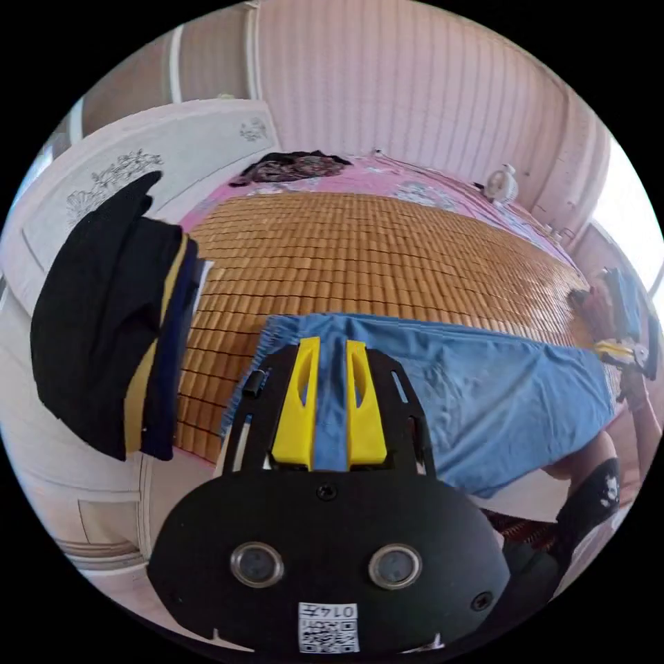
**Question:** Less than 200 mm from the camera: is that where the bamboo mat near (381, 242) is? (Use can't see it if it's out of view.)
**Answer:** no

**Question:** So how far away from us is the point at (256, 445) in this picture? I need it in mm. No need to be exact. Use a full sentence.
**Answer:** The range from the camera to the point at (256, 445) is 61 mm.

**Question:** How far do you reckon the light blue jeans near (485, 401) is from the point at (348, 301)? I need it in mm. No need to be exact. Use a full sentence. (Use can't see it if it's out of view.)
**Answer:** Between the light blue jeans near (485, 401) and the point at (348, 301), the distance is 294 mm.

